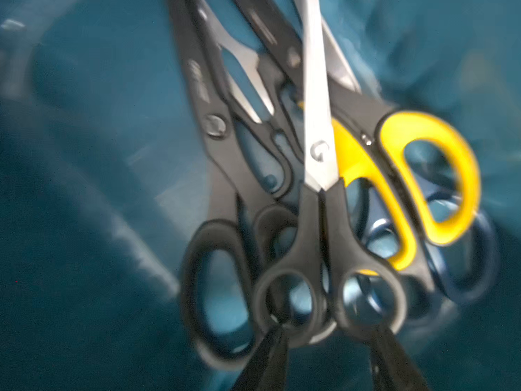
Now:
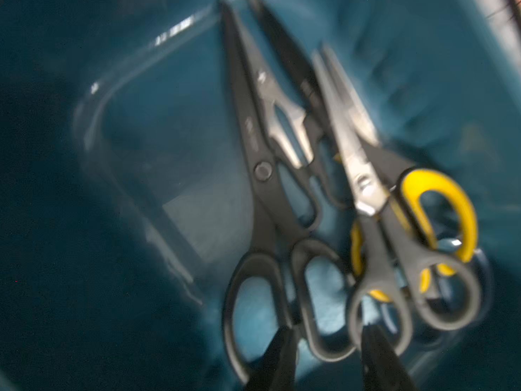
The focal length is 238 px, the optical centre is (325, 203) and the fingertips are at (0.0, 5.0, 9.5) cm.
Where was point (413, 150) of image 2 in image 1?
[397, 92]
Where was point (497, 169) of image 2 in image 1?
[506, 105]
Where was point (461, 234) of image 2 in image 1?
[458, 194]
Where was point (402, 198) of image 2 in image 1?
[382, 152]
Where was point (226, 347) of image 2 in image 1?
[185, 325]
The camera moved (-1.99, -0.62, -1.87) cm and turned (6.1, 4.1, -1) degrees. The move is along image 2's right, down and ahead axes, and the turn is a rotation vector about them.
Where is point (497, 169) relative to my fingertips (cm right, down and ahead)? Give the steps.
Same point in image 1: (506, 105)
Lens distortion: small
Corrected for the turn = (506, 105) rotated by (-6.1, -4.1, 1) degrees = (476, 140)
Disparity in y = 140 − 169 = -29 px
Pixels from centre = 140 − 203 = -63 px
Depth = (focal length × move down − pixels from centre × move ahead) / disparity = (238 × (-0.62) − (-63) × (-1.87)) / (-29) = (-147.56 − 117.81) / (-29) = -265.37 / (-29) = 9.2 cm
Right of the camera = (x − centre x) × depth / focal length = (497 − 325) × 9.2 / 238 = 6.6 cm
Down from the camera = (y − centre y) × depth / focal length = (169 − 203) × 9.2 / 238 = -1.3 cm
From the fingertips = (right, down, depth) − fingertips = (6.6, -1.3, 9.2) − (0.0, 5.0, 9.5) = (6.6, -6.3, -0.3) cm
Would the fingertips close on that exact spot? no
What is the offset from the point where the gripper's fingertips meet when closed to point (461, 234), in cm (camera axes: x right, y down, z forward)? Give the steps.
Same point in image 1: (458, 194)
Lens distortion: small
Corrected for the turn = (458, 194) rotated by (-6.1, -4.1, 1) degrees = (437, 221)
Disparity in x = 437 − 461 = -24 px
Pixels from centre = 437 − 325 = 112 px
Depth = (focal length × move right − pixels from centre × move ahead) / disparity = (238 × (-1.99) − 112 × (-1.87)) / (-24) = (-473.62 − (-209.44)) / (-24) = -264.18 / (-24) = 11.0 cm
Right of the camera = (x − centre x) × depth / focal length = (461 − 325) × 11.0 / 238 = 6.3 cm
Down from the camera = (y − centre y) × depth / focal length = (234 − 203) × 11.0 / 238 = 1.4 cm
From the fingertips = (right, down, depth) − fingertips = (6.3, 1.4, 11.0) − (0.0, 5.0, 9.5) = (6.3, -3.6, 1.5) cm
Would the fingertips close on that exact spot? no
